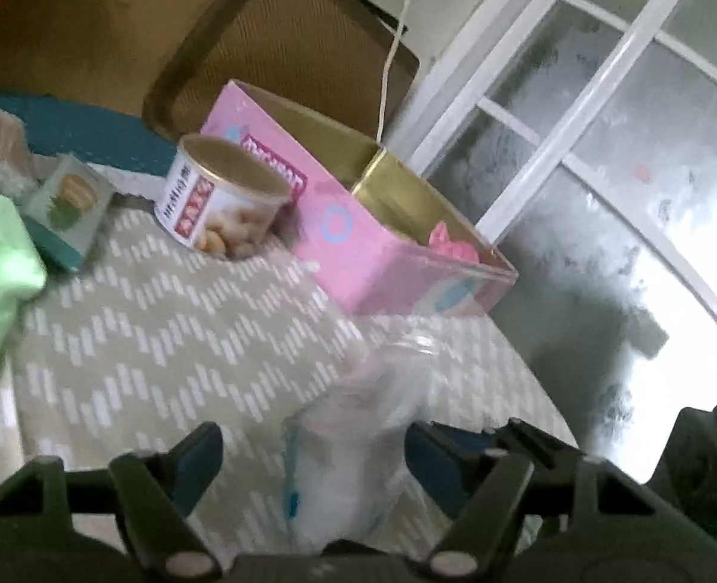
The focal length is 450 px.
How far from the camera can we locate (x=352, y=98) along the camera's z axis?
624mm

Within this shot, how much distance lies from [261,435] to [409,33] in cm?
67.1

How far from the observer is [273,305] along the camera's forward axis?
0.279 m

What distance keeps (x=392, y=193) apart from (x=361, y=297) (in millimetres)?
369

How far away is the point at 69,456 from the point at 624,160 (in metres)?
0.682

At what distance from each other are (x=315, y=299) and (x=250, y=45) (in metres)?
0.366

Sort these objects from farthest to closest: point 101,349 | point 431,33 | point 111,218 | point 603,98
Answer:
point 431,33 → point 603,98 → point 111,218 → point 101,349

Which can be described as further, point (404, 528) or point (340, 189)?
point (340, 189)

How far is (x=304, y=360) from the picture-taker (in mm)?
257

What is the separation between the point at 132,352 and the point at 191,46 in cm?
42.7

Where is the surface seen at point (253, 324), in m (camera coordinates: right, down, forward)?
(-0.061, 0.019, 0.252)

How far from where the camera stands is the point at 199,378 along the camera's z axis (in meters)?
0.195

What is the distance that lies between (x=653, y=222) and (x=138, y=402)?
62.2 centimetres

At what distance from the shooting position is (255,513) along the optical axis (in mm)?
160

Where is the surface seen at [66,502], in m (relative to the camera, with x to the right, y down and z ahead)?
(-0.054, 0.039, 0.063)

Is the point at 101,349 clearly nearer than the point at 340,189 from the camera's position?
Yes

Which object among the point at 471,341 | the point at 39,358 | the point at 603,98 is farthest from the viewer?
the point at 603,98

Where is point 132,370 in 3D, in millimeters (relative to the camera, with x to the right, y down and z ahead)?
(-98, 34, 174)

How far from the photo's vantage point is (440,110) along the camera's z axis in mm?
743

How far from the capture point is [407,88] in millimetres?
676

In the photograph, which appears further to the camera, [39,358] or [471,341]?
[471,341]

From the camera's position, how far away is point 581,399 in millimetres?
566

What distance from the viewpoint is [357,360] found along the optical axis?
11.40 inches
